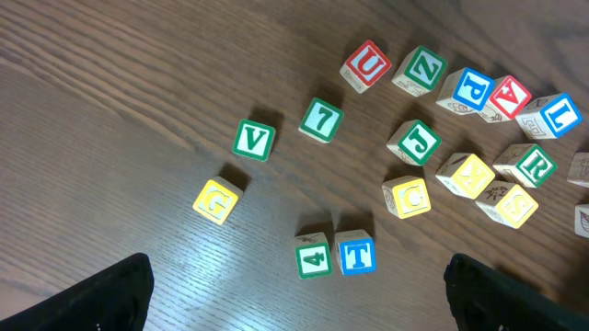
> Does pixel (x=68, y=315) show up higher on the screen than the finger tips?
nope
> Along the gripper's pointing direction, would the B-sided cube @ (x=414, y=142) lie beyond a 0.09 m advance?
yep
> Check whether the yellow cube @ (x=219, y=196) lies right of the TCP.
nope
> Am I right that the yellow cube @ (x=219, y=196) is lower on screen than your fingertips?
nope
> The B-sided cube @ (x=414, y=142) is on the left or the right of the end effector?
right
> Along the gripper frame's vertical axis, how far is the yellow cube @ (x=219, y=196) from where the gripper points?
down by 0.064 m
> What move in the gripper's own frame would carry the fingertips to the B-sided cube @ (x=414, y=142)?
right by 0.103 m, down by 0.024 m, forward by 0.171 m
